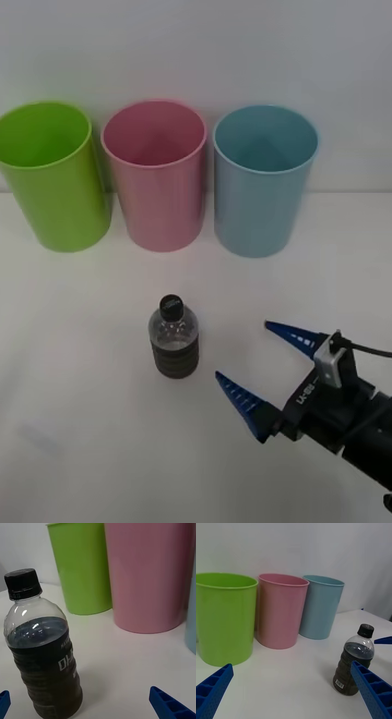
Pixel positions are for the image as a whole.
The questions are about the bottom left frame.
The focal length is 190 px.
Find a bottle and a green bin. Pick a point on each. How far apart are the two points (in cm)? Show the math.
Bottle: pixel (45, 651), depth ≈ 18.4 cm
Green bin: pixel (83, 565), depth ≈ 44.4 cm
Difference in the image plane ≈ 19.4 cm
Depth difference = 44.4 - 18.4 = 26.0 cm
Straight-line distance = √(difference in the image plane² + depth difference²) = √(19.4² + 26.0²) = 32.4 cm
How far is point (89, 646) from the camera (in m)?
0.384
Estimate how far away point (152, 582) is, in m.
0.330
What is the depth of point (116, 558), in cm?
34.4
